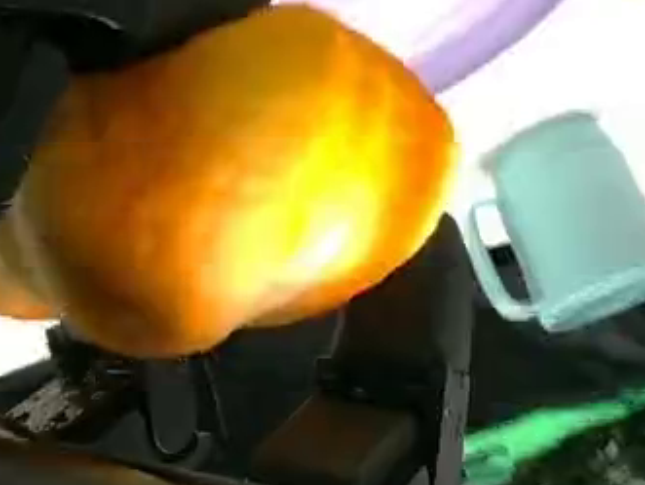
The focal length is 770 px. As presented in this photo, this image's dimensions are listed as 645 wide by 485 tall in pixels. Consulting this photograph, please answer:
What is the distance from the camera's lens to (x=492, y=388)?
0.868m

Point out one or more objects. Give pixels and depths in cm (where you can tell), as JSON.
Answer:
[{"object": "mug", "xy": [575, 223], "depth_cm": 39.4}, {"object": "bread", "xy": [215, 184]}]

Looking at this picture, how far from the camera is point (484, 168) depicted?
438 millimetres

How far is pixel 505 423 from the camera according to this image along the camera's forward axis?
0.867 metres

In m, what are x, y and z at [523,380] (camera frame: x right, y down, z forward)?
(0.238, 0.164, 0.888)

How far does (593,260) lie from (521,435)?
0.666m

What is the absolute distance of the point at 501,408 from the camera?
86.7 cm

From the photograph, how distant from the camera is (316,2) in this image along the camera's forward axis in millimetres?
251

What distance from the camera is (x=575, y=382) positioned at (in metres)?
0.917

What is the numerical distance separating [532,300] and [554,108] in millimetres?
101

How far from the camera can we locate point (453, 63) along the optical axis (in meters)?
0.282

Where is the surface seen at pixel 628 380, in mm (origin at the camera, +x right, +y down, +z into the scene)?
(390, 176, 950)

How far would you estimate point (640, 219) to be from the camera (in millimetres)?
395
